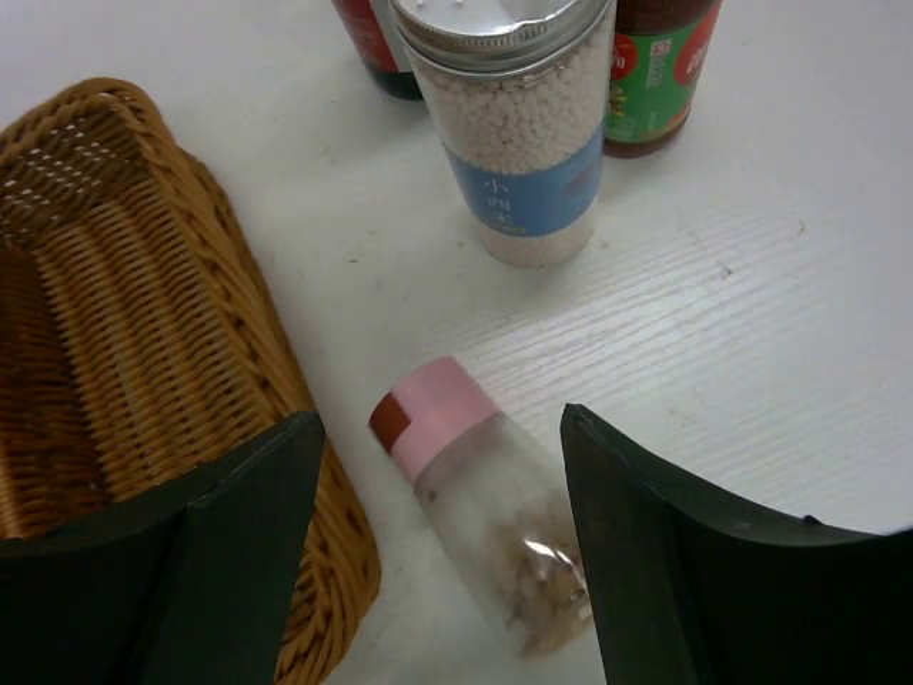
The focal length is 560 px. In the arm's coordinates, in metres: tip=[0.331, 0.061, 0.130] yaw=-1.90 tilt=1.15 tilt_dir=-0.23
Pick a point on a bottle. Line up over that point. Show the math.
Bottle: at (661, 34)
Going straight down, the gripper lands at: (501, 452)
Offset right in the picture ≈ 0.073 m
Offset up in the picture ≈ 0.135 m
Picture right, in the arm's axes = (cos(yaw), sin(yaw)) = (cos(-1.90), sin(-1.90)) = (-0.323, -0.946)
Picture up, in the arm's axes = (-sin(yaw), cos(yaw)) = (0.946, -0.323)
Move = offset right × picture right + offset up × picture up = 0.073 × (-0.323, -0.946) + 0.135 × (0.946, -0.323) = (0.104, -0.113) m
Goal = tip + move = (0.331, 0.061) + (0.104, -0.113) = (0.435, -0.052) m
Length of the move = √(0.104² + (-0.113)²) = 0.154 m
Already lined up (within 0.02 m)? 0.154 ≥ 0.02, so no
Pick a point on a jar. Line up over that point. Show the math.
Jar: at (511, 74)
Going straight down, the gripper lands at: (501, 452)
Offset right in the picture ≈ 0.026 m
Offset up in the picture ≈ 0.081 m
Picture right, in the arm's axes = (cos(yaw), sin(yaw)) = (cos(-1.90), sin(-1.90)) = (-0.323, -0.946)
Picture up, in the arm's axes = (-sin(yaw), cos(yaw)) = (0.946, -0.323)
Move = offset right × picture right + offset up × picture up = 0.026 × (-0.323, -0.946) + 0.081 × (0.946, -0.323) = (0.068, -0.051) m
Goal = tip + move = (0.331, 0.061) + (0.068, -0.051) = (0.399, 0.010) m
Length of the move = √(0.068² + (-0.051)²) = 0.085 m
Already lined up (within 0.02 m)? 0.085 ≥ 0.02, so no
